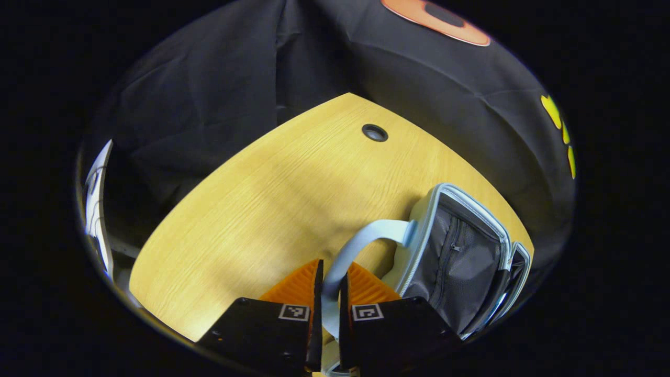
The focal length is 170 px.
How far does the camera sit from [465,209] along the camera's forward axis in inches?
8.00

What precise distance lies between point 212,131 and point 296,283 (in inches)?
18.25

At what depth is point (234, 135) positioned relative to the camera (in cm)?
39.5

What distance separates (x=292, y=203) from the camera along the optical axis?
0.220 m

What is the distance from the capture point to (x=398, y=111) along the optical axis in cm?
36.7

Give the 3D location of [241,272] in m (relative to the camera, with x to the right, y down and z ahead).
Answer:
(-0.115, 0.115, 0.159)

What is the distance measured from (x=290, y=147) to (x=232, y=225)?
0.170 meters

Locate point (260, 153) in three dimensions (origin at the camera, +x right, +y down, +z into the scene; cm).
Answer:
(-12.1, -6.8, 24.9)

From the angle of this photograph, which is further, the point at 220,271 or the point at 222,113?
the point at 222,113

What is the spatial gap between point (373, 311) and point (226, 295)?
19.3 cm

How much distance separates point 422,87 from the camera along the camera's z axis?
27.5cm

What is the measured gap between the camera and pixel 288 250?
0.615 ft

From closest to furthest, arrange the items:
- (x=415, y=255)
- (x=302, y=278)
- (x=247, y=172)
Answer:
(x=302, y=278), (x=415, y=255), (x=247, y=172)

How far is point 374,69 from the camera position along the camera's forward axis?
29.4 centimetres

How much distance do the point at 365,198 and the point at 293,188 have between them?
0.355 ft

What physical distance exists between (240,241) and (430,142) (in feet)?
1.499

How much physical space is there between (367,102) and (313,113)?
17.1cm

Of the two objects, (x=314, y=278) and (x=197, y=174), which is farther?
(x=197, y=174)

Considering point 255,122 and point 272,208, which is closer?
point 272,208

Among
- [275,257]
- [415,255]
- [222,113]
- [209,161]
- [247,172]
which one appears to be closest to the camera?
[415,255]

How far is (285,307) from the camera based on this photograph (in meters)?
0.063

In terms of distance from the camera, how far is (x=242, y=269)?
0.161 metres

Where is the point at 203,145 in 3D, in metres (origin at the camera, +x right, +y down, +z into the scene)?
(-0.376, -0.146, 0.351)
